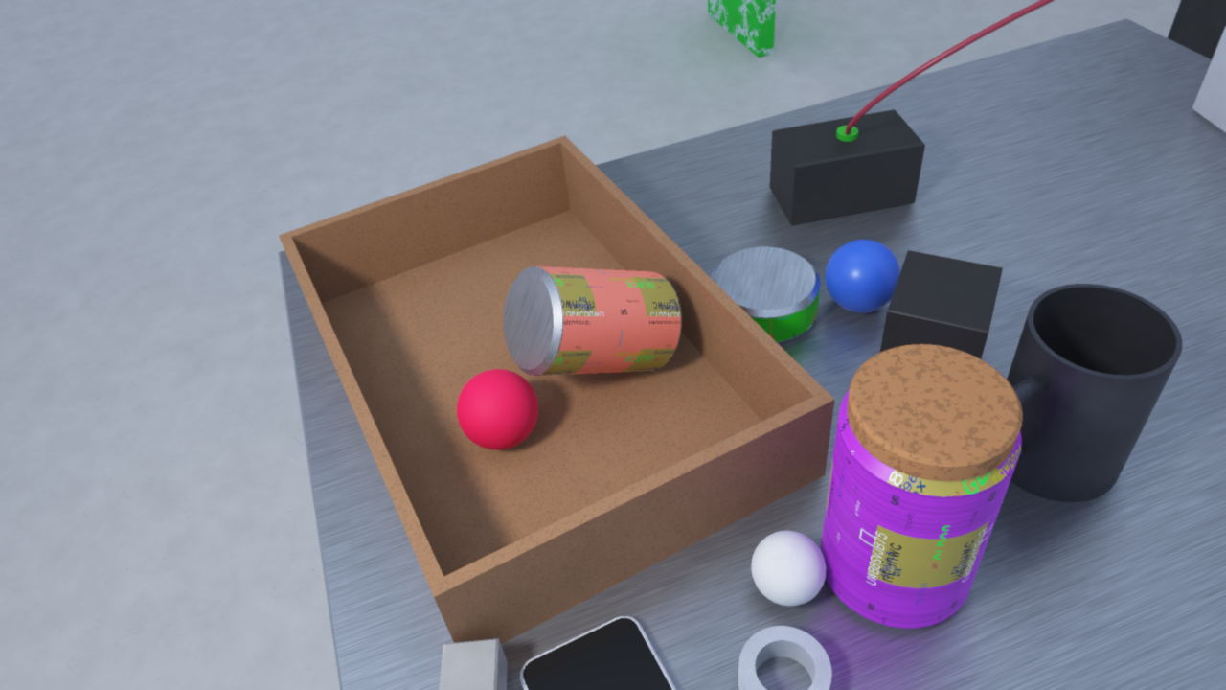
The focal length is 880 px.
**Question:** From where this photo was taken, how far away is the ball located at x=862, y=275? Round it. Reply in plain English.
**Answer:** Approximately 0.66 meters.

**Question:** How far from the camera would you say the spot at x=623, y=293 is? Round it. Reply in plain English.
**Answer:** About 0.60 meters from the camera.

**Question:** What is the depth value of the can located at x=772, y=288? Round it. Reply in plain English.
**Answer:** About 0.67 meters.

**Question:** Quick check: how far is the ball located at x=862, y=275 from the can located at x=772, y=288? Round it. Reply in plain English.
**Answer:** About 0.07 meters.

